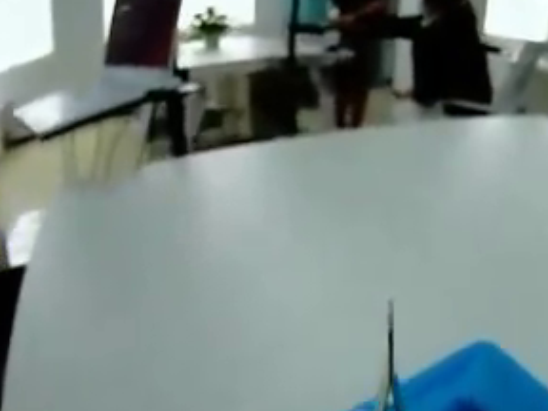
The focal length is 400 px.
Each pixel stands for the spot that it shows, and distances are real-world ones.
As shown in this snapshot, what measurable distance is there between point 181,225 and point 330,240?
0.587 feet

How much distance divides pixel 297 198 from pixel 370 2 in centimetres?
196.3

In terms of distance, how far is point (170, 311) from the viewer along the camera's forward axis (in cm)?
34.3

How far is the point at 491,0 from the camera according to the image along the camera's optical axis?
3.69m

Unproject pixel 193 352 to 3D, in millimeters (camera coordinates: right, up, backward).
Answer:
(-68, -112, -297)

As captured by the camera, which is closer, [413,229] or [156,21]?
[413,229]

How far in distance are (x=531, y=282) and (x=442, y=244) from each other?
106 mm

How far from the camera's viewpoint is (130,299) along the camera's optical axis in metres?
0.36

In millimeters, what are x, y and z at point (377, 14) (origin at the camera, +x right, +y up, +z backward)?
(516, 1068, -2005)

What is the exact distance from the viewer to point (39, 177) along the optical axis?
284.3cm

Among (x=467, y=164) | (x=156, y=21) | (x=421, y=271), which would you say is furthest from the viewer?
(x=156, y=21)

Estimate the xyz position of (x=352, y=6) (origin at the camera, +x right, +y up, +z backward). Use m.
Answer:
(0.386, 1.131, -2.061)

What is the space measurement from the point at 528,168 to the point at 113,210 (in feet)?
2.15

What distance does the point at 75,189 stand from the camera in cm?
60.4

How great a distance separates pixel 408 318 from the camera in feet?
1.02

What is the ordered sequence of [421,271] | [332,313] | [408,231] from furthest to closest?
[408,231] → [421,271] → [332,313]

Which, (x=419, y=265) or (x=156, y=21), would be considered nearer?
(x=419, y=265)

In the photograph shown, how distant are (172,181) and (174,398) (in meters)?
0.39

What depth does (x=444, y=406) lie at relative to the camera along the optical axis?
0.21 meters

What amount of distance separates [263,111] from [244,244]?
2.40 m

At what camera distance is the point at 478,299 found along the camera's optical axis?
1.047ft

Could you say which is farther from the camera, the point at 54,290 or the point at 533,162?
the point at 533,162

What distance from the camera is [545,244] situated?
1.260 feet
